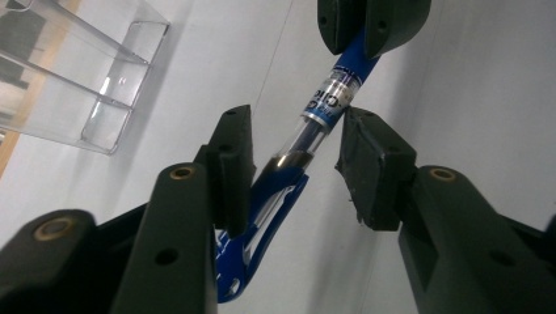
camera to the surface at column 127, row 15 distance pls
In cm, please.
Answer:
Approximately 28 centimeters.
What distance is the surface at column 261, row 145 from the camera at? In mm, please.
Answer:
175 millimeters.
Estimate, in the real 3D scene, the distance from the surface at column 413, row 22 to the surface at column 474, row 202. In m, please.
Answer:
About 0.06 meters, straight-line.
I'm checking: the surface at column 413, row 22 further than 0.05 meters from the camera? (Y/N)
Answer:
Y
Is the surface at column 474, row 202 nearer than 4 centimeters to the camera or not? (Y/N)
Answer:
N
